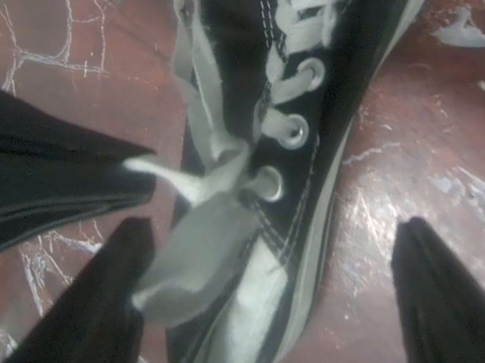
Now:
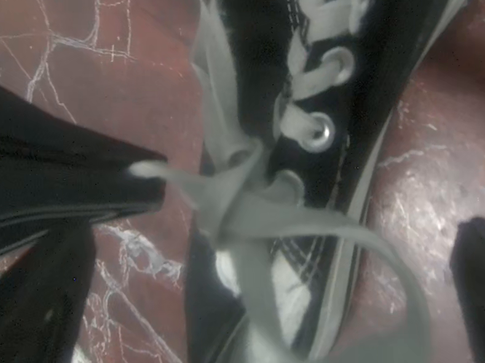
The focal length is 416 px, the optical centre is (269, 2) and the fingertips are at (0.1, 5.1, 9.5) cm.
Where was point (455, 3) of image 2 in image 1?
[406, 20]
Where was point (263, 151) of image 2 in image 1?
[248, 150]
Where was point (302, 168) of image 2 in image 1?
[280, 164]
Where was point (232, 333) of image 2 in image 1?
[214, 321]
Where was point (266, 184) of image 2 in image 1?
[250, 179]
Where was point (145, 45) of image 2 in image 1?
[120, 60]
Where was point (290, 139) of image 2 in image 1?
[270, 138]
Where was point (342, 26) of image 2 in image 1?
[315, 40]
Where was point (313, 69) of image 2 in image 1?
[290, 77]
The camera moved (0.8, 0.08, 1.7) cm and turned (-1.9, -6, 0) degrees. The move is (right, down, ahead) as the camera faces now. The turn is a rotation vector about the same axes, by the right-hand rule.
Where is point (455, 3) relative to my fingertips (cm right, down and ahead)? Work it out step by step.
In image 1: (406, 20)
Lens distortion: small
Without the rotation = (406, 20) rotated by (1.9, 6, 0) degrees = (456, 7)
Parallax in y = 7 − 3 = 4 px, too small to triangulate
Depth by eye ≈ 11.6 cm
Right of the camera = (x − centre x) × depth ÷ focal length = (455 − 269) × 11.6 ÷ 416 = 5.2 cm
Down from the camera = (y − centre y) × depth ÷ focal length = (3 − 2) × 11.6 ÷ 416 = 0.0 cm
From the fingertips = (right, down, depth) − fingertips = (5.2, 0.0, 11.6) − (0.1, 5.1, 9.5) = (5.1, -5.1, 2.1) cm
If I closed now, would that point be between the fingertips? no
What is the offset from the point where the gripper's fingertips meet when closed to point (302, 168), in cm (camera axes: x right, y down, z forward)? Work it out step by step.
In image 1: (280, 164)
Lens distortion: small
Without the rotation = (280, 164) rotated by (1.9, 6, 0) degrees = (323, 150)
Parallax in x = 323 − 302 = 21 px
Pixels from centre = 323 − 269 = 54 px
Depth = (focal length × move right − pixels from centre × move ahead) ÷ parallax = (416 × 0.8 − 54 × 1.7) ÷ 21 = (332.8 − 91.8) ÷ 21 = 241 ÷ 21 = 11.5 cm
Right of the camera ≈ 0.9 cm
Down from the camera ≈ 4.3 cm
From the fingertips = (right, down, depth) − fingertips = (0.9, 4.3, 11.5) − (0.1, 5.1, 9.5) = (0.8, -0.8, 2.0) cm
If I closed now, would that point be between the fingertips? no
